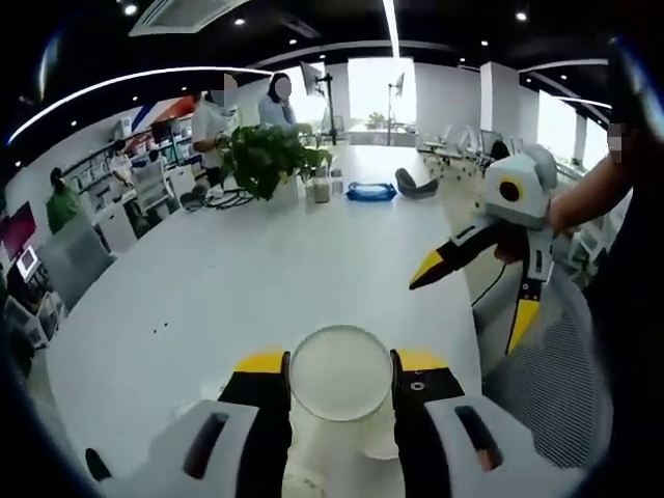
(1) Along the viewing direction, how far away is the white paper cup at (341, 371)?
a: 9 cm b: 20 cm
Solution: a
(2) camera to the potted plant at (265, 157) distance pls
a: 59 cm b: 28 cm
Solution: a
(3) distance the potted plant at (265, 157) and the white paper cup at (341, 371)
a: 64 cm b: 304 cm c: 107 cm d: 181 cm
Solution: a
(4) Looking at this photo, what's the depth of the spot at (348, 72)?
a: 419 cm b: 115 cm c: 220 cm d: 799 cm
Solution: a
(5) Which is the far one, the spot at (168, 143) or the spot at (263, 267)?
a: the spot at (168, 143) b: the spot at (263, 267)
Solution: a
